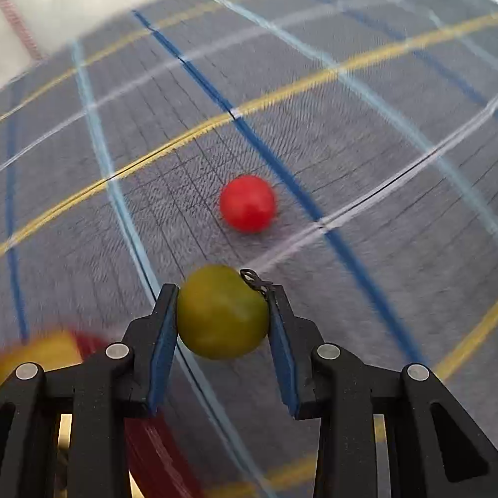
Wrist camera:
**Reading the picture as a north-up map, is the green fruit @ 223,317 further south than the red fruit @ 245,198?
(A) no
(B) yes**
(B)

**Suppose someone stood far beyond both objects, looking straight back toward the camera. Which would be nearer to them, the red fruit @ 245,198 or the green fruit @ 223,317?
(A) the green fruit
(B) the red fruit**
(B)

